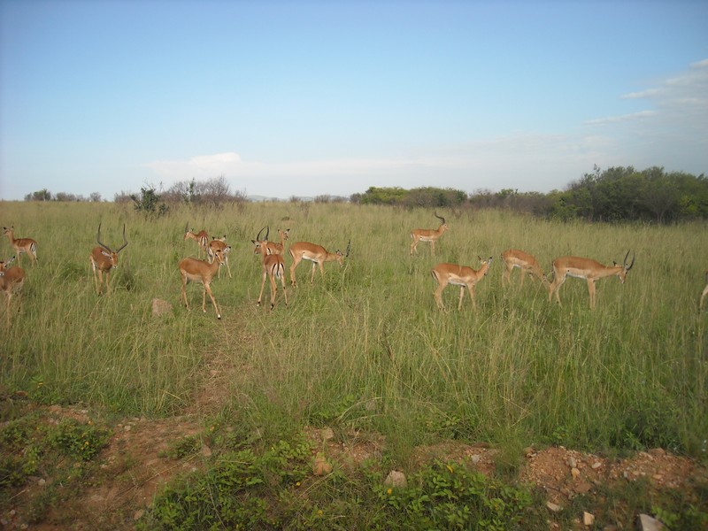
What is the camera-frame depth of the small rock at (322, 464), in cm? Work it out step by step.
Opposite edges: (321, 452), (321, 476)
Actual size parallel to the image plane ≈ 15.4 cm
Size in the image = 476 - 452 = 24 px
Focal length ≈ 720 px
Distance from the camera = focal length * actual size / size in the image = 720 * 15.4 / 24 = 462.0 cm
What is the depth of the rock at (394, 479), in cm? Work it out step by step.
Opposite edges: (384, 482), (407, 482)
Actual size parallel to the image plane ≈ 14.3 cm
Size in the image = 407 - 384 = 23 px
Distance from the camera = focal length * actual size / size in the image = 720 * 14.3 / 23 = 447.7 cm
